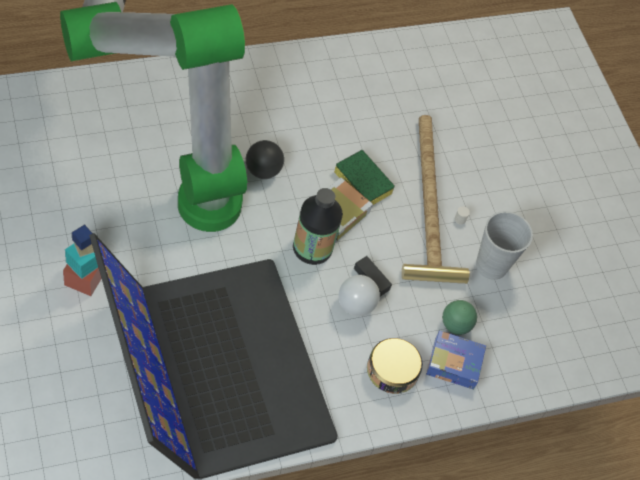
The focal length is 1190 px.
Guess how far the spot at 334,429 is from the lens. 1.81 m
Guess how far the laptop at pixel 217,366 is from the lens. 1.84 m
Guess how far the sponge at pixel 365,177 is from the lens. 2.05 m
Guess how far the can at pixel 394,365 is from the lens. 1.86 m
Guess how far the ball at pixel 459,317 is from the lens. 1.90 m
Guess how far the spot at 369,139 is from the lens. 2.13 m
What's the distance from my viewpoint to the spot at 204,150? 1.86 m
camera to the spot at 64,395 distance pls 1.79 m
